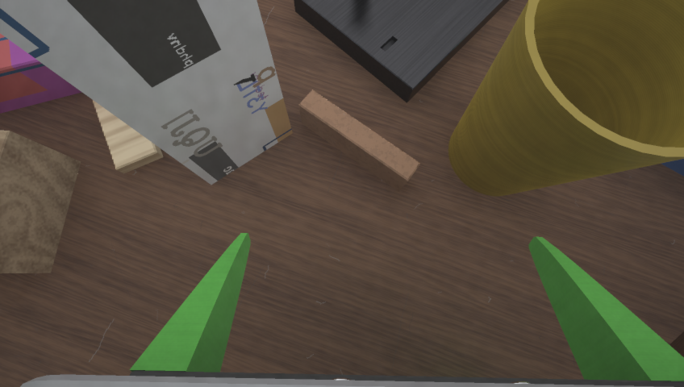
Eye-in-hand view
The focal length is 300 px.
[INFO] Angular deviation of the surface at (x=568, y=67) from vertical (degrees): 7
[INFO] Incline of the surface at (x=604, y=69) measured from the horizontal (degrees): 83
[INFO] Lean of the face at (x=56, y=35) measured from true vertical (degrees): 0
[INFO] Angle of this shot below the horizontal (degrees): 75
